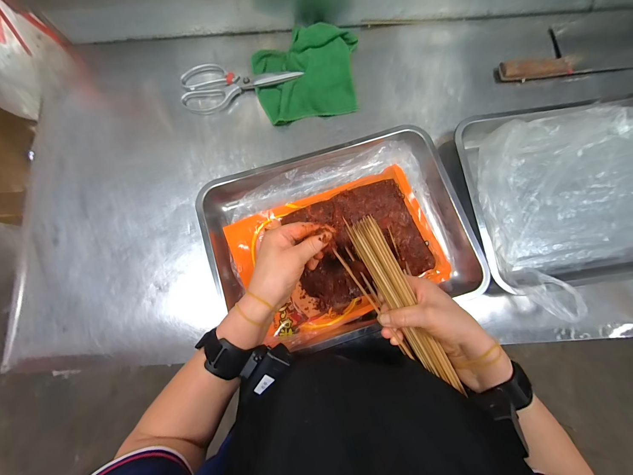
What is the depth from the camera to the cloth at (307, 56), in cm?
50.9
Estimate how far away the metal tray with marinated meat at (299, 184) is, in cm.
43.9
